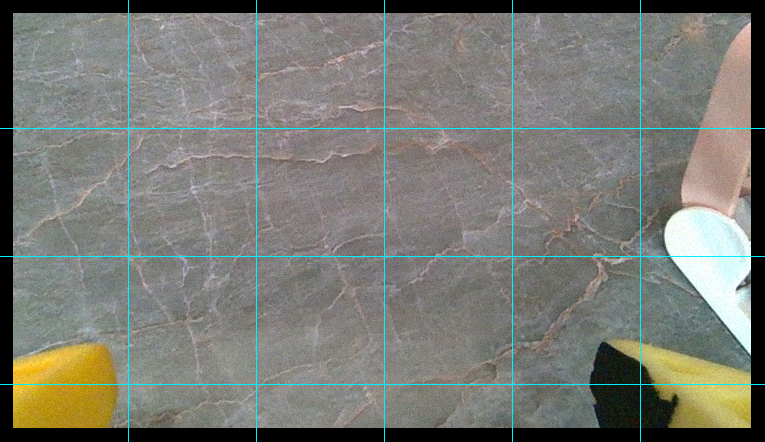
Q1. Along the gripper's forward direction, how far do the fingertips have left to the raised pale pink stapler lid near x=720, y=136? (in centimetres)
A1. About 6.7 centimetres, forward only.

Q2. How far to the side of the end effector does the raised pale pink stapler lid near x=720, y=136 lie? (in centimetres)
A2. Maybe 10.7 centimetres right.

